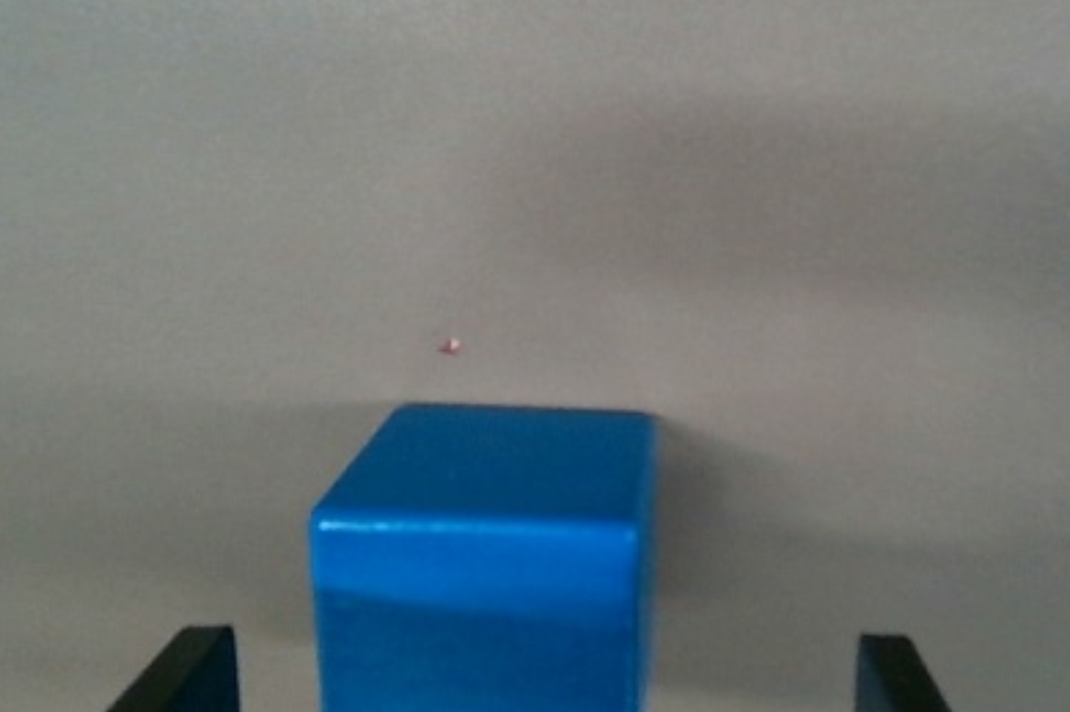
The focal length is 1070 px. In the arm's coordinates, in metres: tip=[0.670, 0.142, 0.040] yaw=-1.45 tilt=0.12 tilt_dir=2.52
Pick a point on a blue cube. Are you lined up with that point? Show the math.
Blue cube: pixel (482, 644)
Where the gripper would land: (558, 660)
Offset right in the image ≈ -0.010 m
Offset up in the image ≈ 0.006 m
Image right, in the arm's axes = (cos(yaw), sin(yaw)) = (cos(-1.45), sin(-1.45)) = (0.121, -0.993)
Image up, in the arm's axes = (-sin(yaw), cos(yaw)) = (0.993, 0.121)
Move = offset right × image right + offset up × image up = -0.010 × (0.121, -0.993) + 0.006 × (0.993, 0.121) = (0.005, 0.011) m
Goal = tip + move = (0.670, 0.142) + (0.005, 0.011) = (0.675, 0.153) m
Length of the move = √(0.005² + 0.011²) = 0.012 m
Lined up (within 0.02 m)? 0.012 < 0.02, so yes
